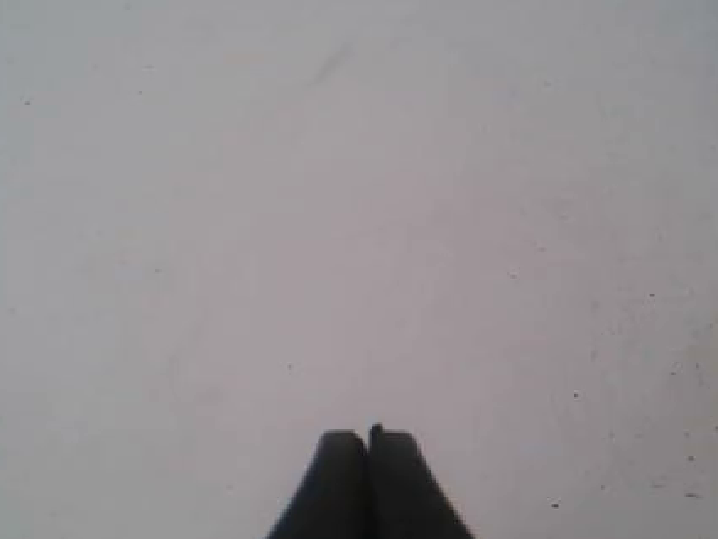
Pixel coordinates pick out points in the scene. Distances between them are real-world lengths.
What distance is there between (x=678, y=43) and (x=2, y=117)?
1.110 feet

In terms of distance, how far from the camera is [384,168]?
36.5 centimetres

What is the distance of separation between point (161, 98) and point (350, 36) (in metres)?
0.108

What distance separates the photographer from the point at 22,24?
47.0 centimetres

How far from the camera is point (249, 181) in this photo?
14.21 inches

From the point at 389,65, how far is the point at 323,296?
16.6 cm

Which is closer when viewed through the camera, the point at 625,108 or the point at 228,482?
the point at 228,482

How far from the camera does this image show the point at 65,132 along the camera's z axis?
392 mm

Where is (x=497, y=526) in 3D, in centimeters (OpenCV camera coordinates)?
(4.0, 7.4, 24.1)

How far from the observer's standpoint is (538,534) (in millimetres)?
239

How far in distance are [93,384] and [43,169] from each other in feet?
0.435

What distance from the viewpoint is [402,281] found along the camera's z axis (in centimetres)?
31.4

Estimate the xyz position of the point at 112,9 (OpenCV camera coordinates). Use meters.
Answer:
(-0.142, -0.150, 0.480)

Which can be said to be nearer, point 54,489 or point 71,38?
point 54,489

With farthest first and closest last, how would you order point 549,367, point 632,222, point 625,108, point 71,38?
point 71,38, point 625,108, point 632,222, point 549,367

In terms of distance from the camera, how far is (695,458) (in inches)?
10.07

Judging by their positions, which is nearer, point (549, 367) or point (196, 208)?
point (549, 367)

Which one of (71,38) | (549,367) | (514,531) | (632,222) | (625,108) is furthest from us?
(71,38)

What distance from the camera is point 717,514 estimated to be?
24.2 centimetres

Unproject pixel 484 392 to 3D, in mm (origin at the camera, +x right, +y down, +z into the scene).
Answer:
(41, 41, 275)

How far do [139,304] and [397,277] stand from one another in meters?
0.097

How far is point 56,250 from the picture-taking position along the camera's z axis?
332mm

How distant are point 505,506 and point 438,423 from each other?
3.4 centimetres
